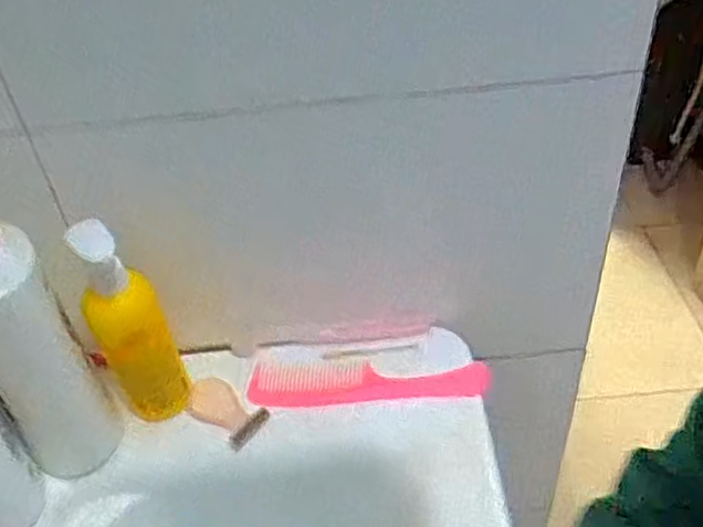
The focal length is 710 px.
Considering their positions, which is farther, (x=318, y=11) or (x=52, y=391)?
(x=52, y=391)

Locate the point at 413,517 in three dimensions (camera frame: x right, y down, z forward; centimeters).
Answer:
(5.3, 21.4, 59.2)

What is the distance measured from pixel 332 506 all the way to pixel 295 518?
3.2cm

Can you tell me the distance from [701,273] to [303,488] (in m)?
1.437

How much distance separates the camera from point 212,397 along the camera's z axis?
62.7 cm

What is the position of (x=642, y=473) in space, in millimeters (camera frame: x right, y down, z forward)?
(126, 91, 302)

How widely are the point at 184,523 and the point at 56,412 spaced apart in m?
0.138

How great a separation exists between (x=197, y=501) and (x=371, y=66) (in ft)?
1.247

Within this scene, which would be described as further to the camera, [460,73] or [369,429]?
[369,429]

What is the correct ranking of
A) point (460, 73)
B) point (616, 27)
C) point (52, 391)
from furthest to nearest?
point (52, 391) → point (460, 73) → point (616, 27)

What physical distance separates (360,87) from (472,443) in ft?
1.003

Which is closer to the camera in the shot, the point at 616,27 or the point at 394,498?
the point at 616,27

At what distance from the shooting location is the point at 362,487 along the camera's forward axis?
0.601 m

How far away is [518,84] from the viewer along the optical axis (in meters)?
0.519

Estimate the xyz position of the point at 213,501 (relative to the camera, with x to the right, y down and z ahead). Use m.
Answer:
(-0.116, 0.200, 0.596)

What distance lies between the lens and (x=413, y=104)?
1.786ft

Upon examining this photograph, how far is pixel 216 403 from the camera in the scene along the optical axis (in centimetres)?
62.1

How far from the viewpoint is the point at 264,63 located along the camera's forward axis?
535mm

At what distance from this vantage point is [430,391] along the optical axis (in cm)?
60.7

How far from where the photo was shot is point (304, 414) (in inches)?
24.13

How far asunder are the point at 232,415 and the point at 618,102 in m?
0.409

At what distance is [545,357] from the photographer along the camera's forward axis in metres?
0.726

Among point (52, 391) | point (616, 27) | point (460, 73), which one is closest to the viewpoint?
point (616, 27)
